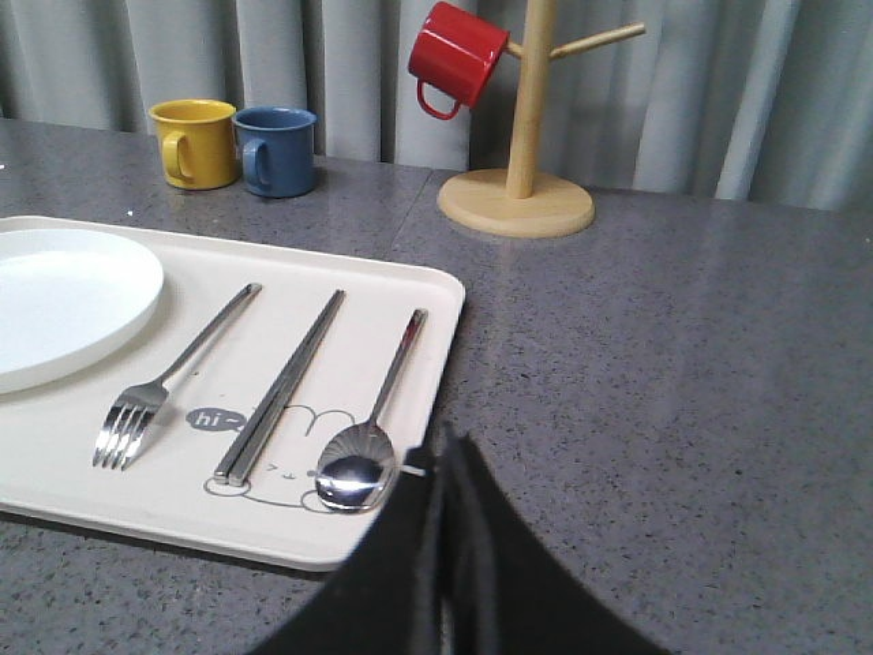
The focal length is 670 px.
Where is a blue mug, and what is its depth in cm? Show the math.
Position in the image: (274, 135)
Edges: (240, 152), (313, 152)
Size in the image = 313 − 240 = 73 px
True size ≈ 6.9 cm
Distance = focal length × true size / size in the image = 670 × 6.9 / 73 = 63.3 cm
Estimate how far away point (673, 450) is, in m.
0.360
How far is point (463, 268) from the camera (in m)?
0.532
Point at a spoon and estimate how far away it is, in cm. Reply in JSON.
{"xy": [356, 467], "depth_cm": 32.7}
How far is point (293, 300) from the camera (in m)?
0.469
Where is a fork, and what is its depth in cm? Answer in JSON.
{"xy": [134, 408], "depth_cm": 34.3}
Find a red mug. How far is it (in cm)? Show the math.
Position in the image: (459, 47)
Edges: (414, 45), (486, 81)
Size in the image = √((486 − 414)² + (81 − 45)²) = 80 px
True size ≈ 6.8 cm
Distance = focal length × true size / size in the image = 670 × 6.8 / 80 = 57.0 cm
